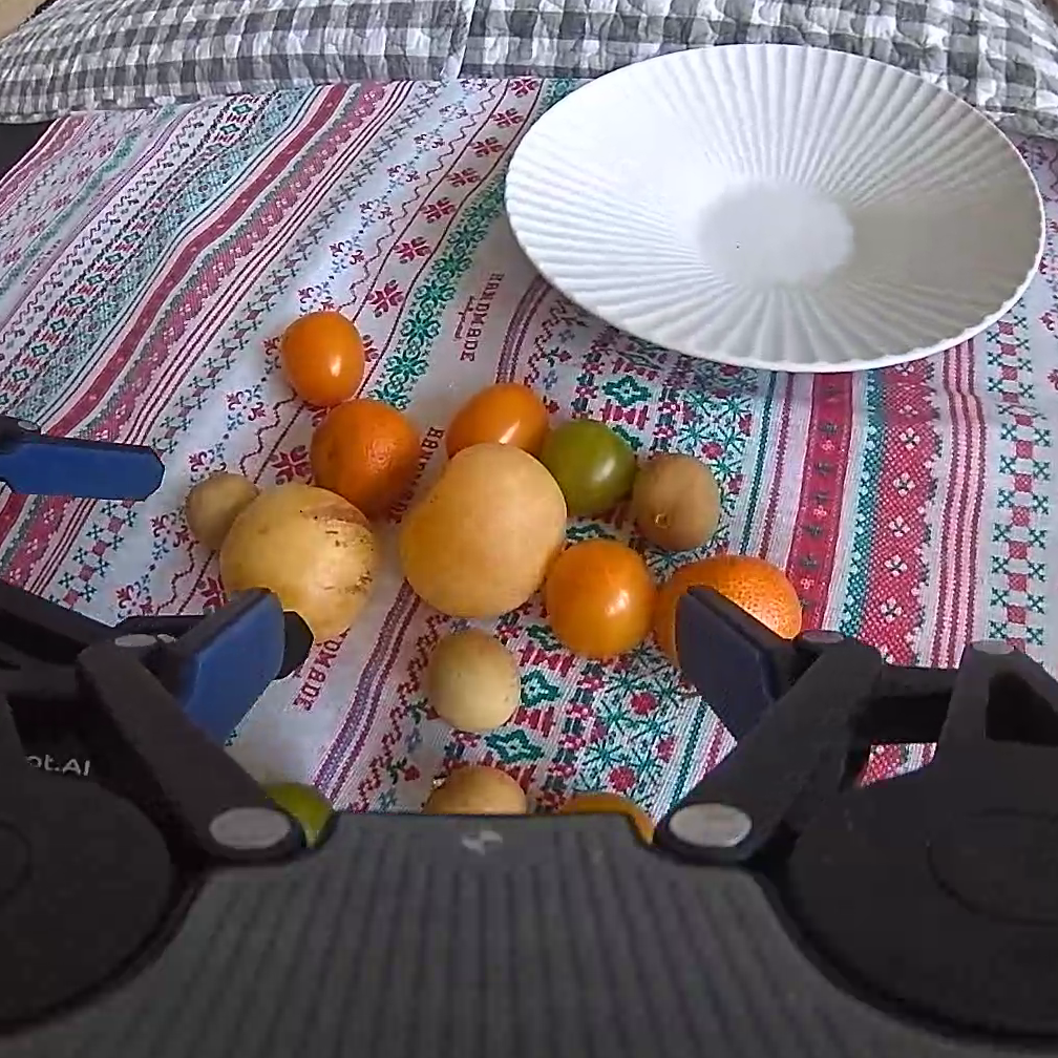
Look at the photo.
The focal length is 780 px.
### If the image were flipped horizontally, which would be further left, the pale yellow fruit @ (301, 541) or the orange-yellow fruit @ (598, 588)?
the orange-yellow fruit

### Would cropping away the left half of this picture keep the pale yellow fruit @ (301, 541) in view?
no

